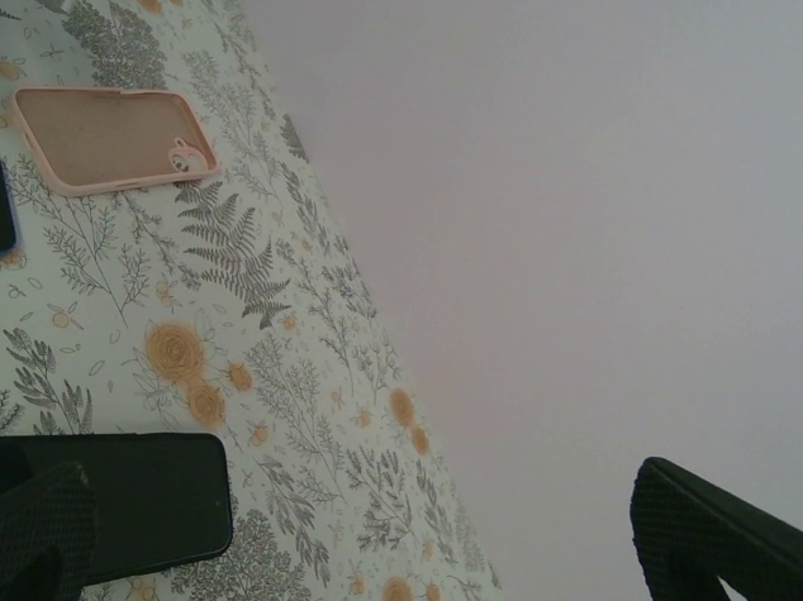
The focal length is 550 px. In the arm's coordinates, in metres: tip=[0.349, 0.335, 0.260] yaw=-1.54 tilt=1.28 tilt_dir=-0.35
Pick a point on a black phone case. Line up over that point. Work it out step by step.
Black phone case: pixel (139, 570)
Going straight down, the gripper lands: left of the image
Offset right in the image ≈ 0.092 m
Offset up in the image ≈ 0.030 m
Image right, in the arm's axes = (cos(yaw), sin(yaw)) = (cos(-1.54), sin(-1.54)) = (0.031, -1.000)
Image up, in the arm's axes = (-sin(yaw), cos(yaw)) = (1.000, 0.031)
Move = offset right · image right + offset up · image up = 0.092 · (0.031, -1.000) + 0.030 · (1.000, 0.031) = (0.033, -0.091) m
Goal = tip + move = (0.349, 0.335) + (0.033, -0.091) = (0.382, 0.244) m
Length of the move = √(0.033² + (-0.091)²) = 0.097 m
Already lined up (within 0.02 m)? 0.097 ≥ 0.02, so no
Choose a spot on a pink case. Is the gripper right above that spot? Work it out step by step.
Pink case: pixel (114, 138)
Going straight down, the gripper lands: left of the image
Offset right in the image ≈ -0.009 m (measured parallel to the ground, though from here the point appears right of the landing spot)
Offset up in the image ≈ 0.300 m
Image right, in the arm's axes = (cos(yaw), sin(yaw)) = (cos(-1.54), sin(-1.54)) = (0.031, -1.000)
Image up, in the arm's axes = (-sin(yaw), cos(yaw)) = (1.000, 0.031)
Move = offset right · image right + offset up · image up = -0.009 · (0.031, -1.000) + 0.300 · (1.000, 0.031) = (0.300, 0.018) m
Goal = tip + move = (0.349, 0.335) + (0.300, 0.018) = (0.649, 0.353) m
Length of the move = √(0.300² + 0.018²) = 0.301 m
Lined up (within 0.02 m)? 0.301 ≥ 0.02, so no
